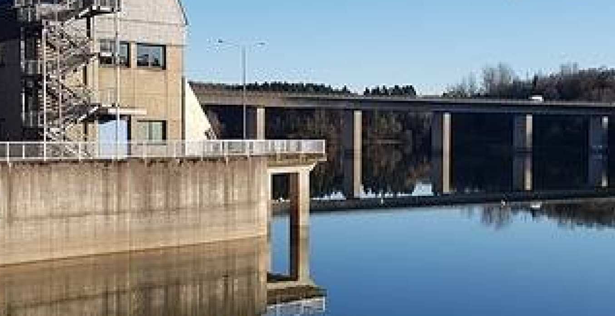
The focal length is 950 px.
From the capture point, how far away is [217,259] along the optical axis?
4324cm

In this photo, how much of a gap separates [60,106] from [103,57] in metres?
4.19

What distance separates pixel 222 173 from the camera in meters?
47.1

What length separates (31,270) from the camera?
37.9m

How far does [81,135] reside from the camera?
49.6 metres

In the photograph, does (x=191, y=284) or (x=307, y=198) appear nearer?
(x=191, y=284)

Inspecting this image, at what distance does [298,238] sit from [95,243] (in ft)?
42.2

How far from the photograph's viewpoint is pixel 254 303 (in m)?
34.7

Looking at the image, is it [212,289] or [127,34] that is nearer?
[212,289]

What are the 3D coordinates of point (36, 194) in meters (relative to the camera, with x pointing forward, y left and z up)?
(39.04, 11.17, -1.49)

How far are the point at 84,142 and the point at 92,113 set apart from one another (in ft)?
14.7

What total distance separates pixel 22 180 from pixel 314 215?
30819 millimetres

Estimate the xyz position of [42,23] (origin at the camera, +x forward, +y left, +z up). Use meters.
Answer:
(46.67, 13.04, 6.63)

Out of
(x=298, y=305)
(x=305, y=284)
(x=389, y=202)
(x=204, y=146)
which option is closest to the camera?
(x=298, y=305)

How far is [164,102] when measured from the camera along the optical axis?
53.1 m

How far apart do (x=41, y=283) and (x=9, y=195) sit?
13.8 ft

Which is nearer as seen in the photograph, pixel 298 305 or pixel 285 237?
pixel 298 305

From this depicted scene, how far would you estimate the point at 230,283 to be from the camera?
3795cm

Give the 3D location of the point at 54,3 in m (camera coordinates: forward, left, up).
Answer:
(48.03, 12.81, 7.81)

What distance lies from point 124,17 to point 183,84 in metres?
5.32

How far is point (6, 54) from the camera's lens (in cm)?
4932

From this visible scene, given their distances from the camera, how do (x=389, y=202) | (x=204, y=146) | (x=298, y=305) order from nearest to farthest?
(x=298, y=305), (x=204, y=146), (x=389, y=202)

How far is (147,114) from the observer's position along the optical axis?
52176mm
